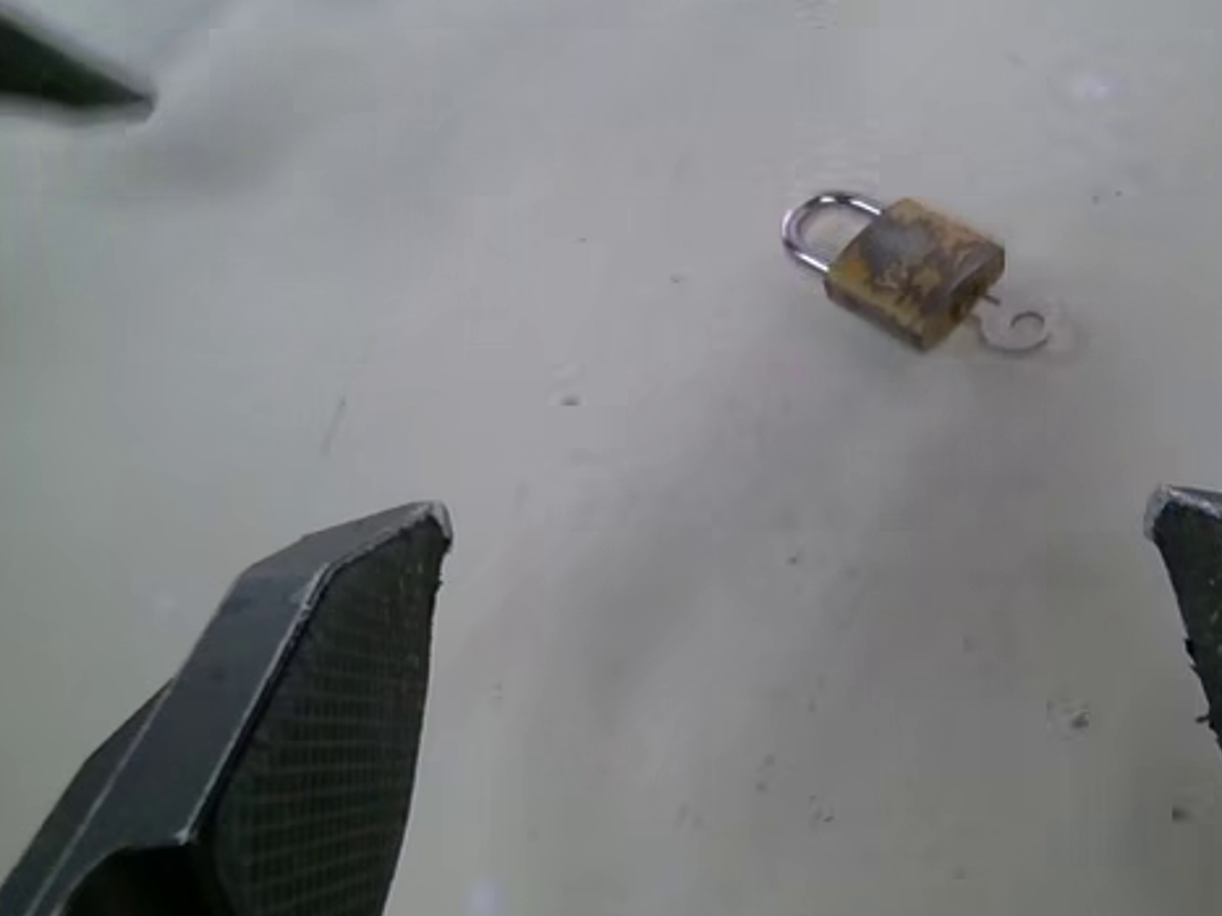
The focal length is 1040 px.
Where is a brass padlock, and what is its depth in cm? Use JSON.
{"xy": [914, 270], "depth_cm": 15.6}
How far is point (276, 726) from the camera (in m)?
0.06
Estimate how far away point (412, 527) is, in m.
0.09
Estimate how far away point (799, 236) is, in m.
0.17
